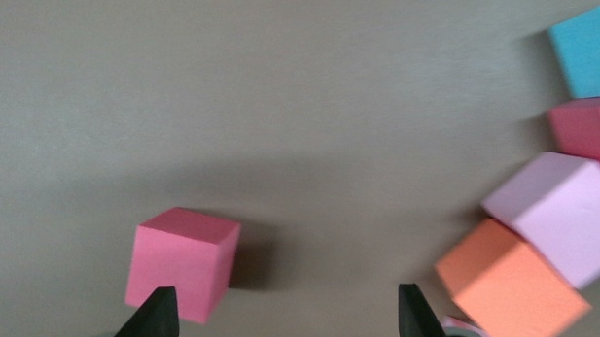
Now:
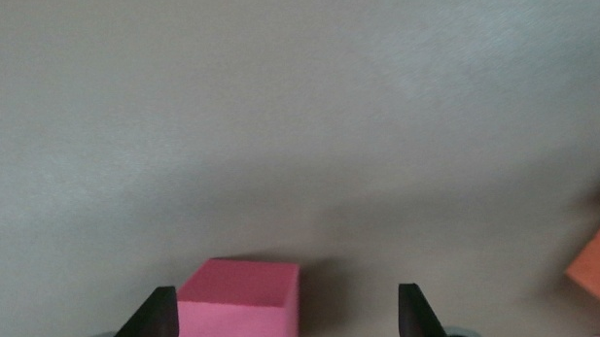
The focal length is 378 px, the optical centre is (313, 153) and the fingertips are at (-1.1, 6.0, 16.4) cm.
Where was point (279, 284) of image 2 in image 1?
[221, 230]
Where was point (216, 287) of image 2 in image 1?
[174, 224]
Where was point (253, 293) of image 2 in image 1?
[199, 232]
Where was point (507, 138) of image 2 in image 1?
[410, 158]
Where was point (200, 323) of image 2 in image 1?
[158, 247]
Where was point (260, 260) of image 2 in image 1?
[212, 215]
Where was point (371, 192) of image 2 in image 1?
[306, 180]
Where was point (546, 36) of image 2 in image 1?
[452, 89]
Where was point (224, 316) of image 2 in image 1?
[175, 243]
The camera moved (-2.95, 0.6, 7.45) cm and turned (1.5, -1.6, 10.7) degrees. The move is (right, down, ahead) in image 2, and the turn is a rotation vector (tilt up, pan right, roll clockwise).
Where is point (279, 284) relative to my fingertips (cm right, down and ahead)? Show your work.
In image 1: (221, 230)
Lens distortion: small
Without the rotation = (221, 230) rotated by (-1.5, 1.6, -10.7) degrees = (248, 255)
Shift in x = 248 − 279 = -31 px
Pixels from centre = 248 − 313 = -65 px
Depth = (focal length × move right − pixels from centre × move ahead) ÷ shift = (378 × (-2.95) − (-65) × 7.45) ÷ (-31) = (-1115.1 − (-484.25)) ÷ (-31) = -630.85 ÷ (-31) = 20.4 cm
Right of the camera = (x − centre x) × depth ÷ focal length = (279 − 313) × 20.4 ÷ 378 = -1.8 cm
Down from the camera = (y − centre y) × depth ÷ focal length = (284 − 153) × 20.4 ÷ 378 = 7.1 cm
Offset = (right, down, depth) − fingertips = (-1.8, 7.1, 20.4) − (-1.1, 6.0, 16.4) = (-0.7, 1.1, 4.0) cm
Would closing now pinch that exact spot? no
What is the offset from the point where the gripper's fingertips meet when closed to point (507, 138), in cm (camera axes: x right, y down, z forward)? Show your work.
In image 1: (410, 158)
Lens distortion: small
Without the rotation = (410, 158) rotated by (-1.5, 1.6, -10.7) degrees = (421, 149)
Shift in x = 421 − 507 = -86 px
Pixels from centre = 421 − 313 = 108 px
Depth = (focal length × move right − pixels from centre × move ahead) ÷ shift = (378 × (-2.95) − 108 × 7.45) ÷ (-86) = (-1115.1 − 804.6) ÷ (-86) = -1919.7 ÷ (-86) = 22.3 cm
Right of the camera = (x − centre x) × depth ÷ focal length = (507 − 313) × 22.3 ÷ 378 = 11.4 cm
Down from the camera = (y − centre y) × depth ÷ focal length = (138 − 153) × 22.3 ÷ 378 = -0.9 cm
Offset = (right, down, depth) − fingertips = (11.4, -0.9, 22.3) − (-1.1, 6.0, 16.4) = (12.5, -6.9, 5.9) cm
Would closing now pinch that exact spot? no
